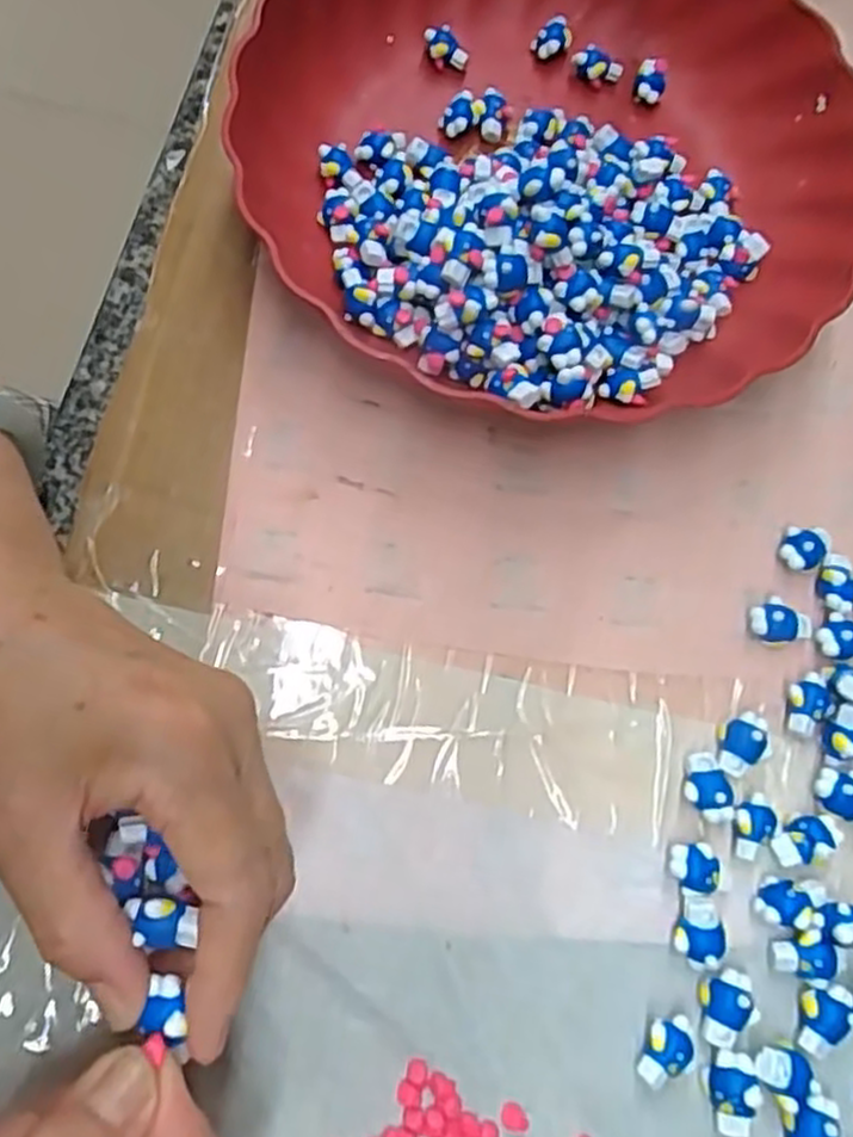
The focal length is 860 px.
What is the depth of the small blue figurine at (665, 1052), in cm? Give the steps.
Edge pixels: (658, 1017), (658, 1090)
Real size ~ 2.2 cm
Apparent size = 1090 - 1017 = 73 px
Distance from the camera = focal length * real size / apparent size = 860 * 2.2 / 73 = 25.9 cm
